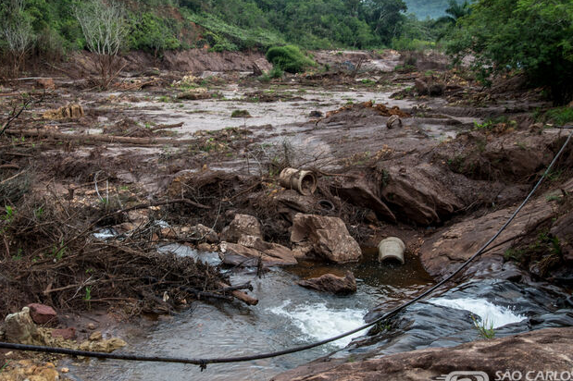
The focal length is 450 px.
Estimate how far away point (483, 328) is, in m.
4.057
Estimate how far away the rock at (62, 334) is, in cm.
447.3
